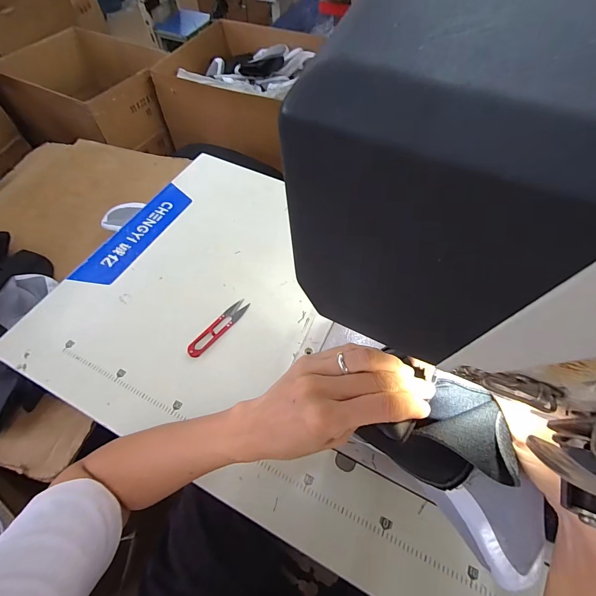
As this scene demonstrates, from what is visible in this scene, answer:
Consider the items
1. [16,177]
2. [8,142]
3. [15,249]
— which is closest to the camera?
[15,249]

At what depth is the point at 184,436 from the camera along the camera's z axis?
0.302 meters

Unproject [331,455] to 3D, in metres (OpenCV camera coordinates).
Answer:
(0.042, 0.201, 0.408)

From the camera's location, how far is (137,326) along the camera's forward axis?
0.499 m

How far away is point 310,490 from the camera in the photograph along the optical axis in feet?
1.277

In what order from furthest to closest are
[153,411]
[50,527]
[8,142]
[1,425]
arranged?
[8,142]
[1,425]
[153,411]
[50,527]

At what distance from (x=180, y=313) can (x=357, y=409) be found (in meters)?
0.378

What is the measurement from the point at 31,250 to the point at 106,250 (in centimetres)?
31.2

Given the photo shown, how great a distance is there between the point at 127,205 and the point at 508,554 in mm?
887

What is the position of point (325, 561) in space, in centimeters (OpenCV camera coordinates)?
(3.0, 29.2, 35.4)

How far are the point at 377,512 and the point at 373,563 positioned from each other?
4.8cm

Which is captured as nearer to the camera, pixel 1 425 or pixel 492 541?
pixel 492 541

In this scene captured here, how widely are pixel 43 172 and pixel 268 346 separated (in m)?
0.883

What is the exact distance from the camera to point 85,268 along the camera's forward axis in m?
0.551

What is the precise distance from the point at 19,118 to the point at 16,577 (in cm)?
185.7

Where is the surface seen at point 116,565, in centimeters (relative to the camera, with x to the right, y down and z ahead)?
(-34.1, 50.1, 60.0)

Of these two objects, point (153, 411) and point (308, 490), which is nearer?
point (308, 490)

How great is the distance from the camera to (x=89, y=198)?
90.7 centimetres

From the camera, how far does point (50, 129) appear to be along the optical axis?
1.272 m

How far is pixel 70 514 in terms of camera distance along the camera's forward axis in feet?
0.840

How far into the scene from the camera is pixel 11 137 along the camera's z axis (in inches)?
53.24

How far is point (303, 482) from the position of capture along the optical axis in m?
0.393

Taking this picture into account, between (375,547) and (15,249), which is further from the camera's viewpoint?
(15,249)
